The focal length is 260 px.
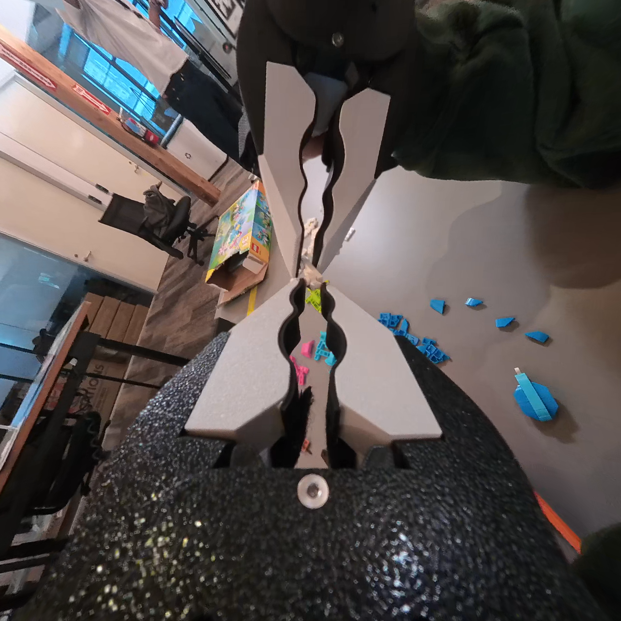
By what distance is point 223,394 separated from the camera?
0.239 feet

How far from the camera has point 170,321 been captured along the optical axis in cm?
303.8

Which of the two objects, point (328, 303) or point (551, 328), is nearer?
point (328, 303)

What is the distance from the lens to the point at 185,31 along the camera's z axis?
249.6 cm

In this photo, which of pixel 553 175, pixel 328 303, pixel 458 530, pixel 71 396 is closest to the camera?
pixel 458 530

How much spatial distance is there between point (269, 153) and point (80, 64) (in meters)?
6.46

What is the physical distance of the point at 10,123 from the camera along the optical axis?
319.3 cm

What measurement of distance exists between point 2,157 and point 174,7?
3.14 metres

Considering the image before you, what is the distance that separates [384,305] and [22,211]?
4.54 meters

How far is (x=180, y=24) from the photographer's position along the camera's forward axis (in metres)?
2.39

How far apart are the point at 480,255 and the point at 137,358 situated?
393.0cm

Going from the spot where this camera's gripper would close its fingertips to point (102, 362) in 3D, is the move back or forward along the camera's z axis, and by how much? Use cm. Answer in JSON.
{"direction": "forward", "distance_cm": 317.1}

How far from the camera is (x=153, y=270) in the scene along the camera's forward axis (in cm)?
401.7

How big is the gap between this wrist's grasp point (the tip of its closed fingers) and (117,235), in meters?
4.70

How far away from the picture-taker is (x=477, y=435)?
0.06m

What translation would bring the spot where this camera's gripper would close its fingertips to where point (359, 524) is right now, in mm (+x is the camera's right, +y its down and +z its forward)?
(8, 52, -107)

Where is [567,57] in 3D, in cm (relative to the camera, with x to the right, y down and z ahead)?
(19.5, -19.2, 19.8)

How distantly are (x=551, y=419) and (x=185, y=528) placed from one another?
28.6cm

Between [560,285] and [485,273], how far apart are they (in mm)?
64

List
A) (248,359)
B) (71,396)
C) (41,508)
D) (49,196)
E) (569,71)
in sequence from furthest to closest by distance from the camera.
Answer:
(49,196) → (41,508) → (71,396) → (569,71) → (248,359)

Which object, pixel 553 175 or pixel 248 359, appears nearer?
pixel 248 359

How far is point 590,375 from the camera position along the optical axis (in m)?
0.21

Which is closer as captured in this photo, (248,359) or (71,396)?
(248,359)

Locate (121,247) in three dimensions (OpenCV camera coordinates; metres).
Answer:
(-2.730, -0.908, 3.763)

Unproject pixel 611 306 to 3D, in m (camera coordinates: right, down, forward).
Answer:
(0.253, -0.003, 0.219)

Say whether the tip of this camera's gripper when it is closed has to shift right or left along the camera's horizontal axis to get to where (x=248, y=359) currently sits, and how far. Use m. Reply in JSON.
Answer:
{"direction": "left", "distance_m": 0.020}

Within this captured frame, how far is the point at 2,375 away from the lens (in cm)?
172.3
